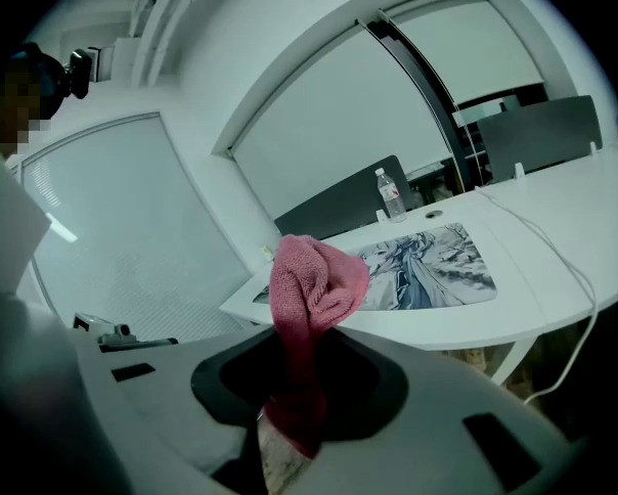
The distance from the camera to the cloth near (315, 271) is 9.2 centimetres.
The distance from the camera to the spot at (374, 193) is 63.7 centimetres.
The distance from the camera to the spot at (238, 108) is 73.3 centimetres.
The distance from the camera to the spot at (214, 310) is 84.6 centimetres.
